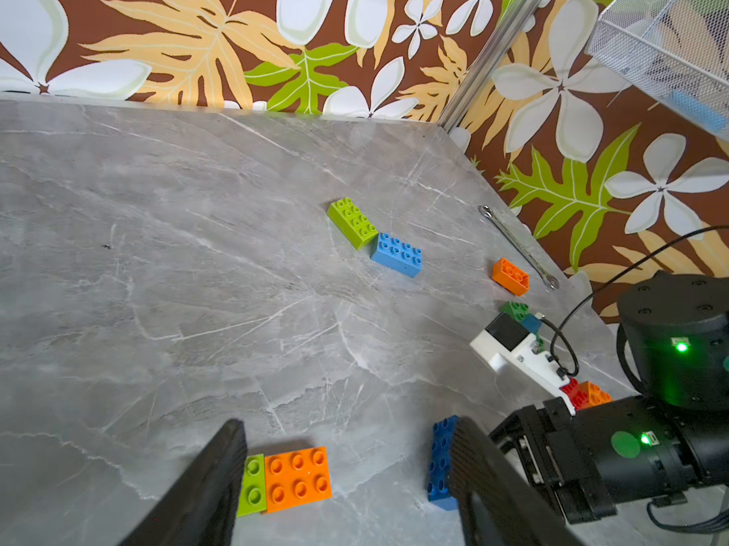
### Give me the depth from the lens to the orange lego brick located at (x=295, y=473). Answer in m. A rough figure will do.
0.24 m

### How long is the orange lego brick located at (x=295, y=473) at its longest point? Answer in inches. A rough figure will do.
2 in

